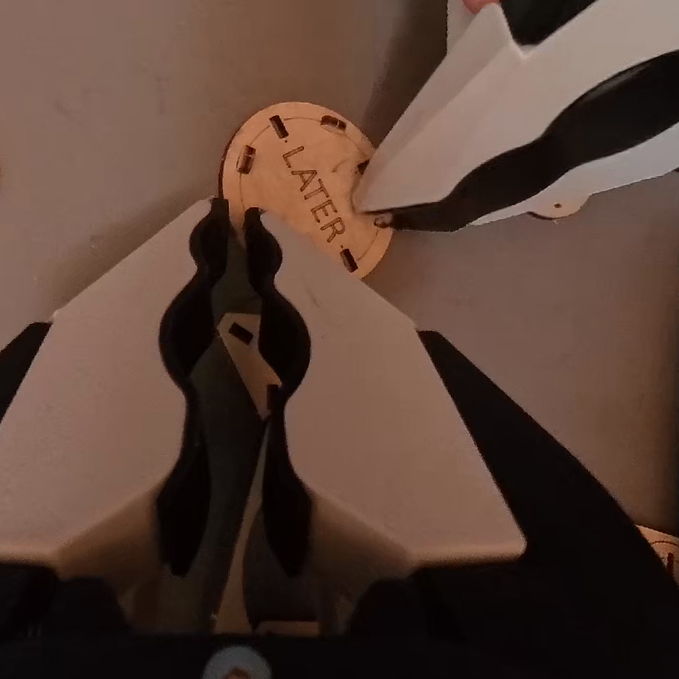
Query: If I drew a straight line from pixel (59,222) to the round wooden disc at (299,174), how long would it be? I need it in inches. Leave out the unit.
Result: 2.5
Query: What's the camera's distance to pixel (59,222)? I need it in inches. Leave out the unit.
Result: 4.9
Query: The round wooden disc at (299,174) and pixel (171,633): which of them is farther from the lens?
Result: round wooden disc at (299,174)
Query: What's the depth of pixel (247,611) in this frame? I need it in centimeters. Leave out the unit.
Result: 14.2
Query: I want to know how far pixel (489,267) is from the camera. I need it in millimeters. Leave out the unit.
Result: 194
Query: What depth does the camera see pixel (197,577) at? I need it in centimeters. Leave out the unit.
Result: 13.7
